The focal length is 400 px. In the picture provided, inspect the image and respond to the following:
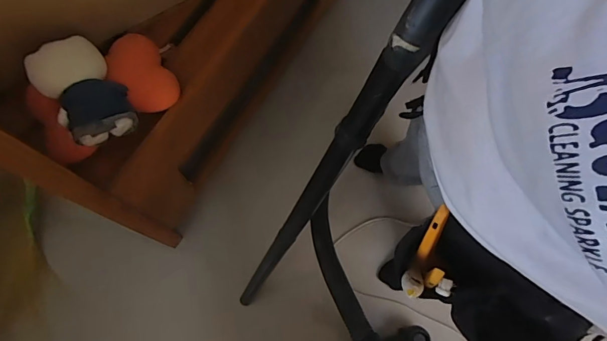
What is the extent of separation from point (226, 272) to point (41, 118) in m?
0.954

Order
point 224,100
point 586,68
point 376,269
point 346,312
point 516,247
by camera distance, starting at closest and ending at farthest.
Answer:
point 586,68, point 516,247, point 346,312, point 224,100, point 376,269

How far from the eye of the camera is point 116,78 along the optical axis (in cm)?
75.7

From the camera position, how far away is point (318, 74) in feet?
4.736

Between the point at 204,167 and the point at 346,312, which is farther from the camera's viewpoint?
the point at 204,167

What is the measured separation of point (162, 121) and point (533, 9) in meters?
0.704

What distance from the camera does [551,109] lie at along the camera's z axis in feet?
0.596

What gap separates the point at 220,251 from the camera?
1522 mm

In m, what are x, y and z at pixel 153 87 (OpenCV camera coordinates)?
(-0.291, -0.162, 0.773)

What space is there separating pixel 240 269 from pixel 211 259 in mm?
144

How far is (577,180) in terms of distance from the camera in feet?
0.569

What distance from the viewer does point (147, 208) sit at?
2.802 ft

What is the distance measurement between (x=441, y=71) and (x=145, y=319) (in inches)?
56.12

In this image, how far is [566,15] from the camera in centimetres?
18.1

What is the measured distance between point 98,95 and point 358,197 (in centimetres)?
73.3

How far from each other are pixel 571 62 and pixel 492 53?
0.058 metres

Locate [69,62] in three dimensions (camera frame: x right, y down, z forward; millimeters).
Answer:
(-420, -194, 716)

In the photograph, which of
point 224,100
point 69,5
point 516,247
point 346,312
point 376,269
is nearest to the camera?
point 516,247

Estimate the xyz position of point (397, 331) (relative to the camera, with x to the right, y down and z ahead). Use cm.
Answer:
(23.4, 40.3, 99.6)

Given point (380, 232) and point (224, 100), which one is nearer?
point (224, 100)

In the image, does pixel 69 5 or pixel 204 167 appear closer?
pixel 69 5

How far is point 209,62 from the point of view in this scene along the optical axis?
0.831 meters

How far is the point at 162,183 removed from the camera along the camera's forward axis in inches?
34.20
